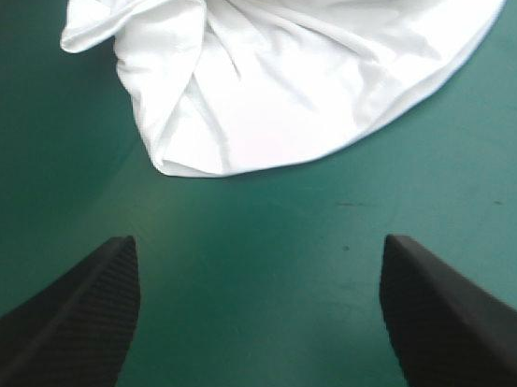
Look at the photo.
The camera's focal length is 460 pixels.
(1) Is the cloth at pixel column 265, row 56 less than 10 in from the gripper's fingertips?
Solution: Yes
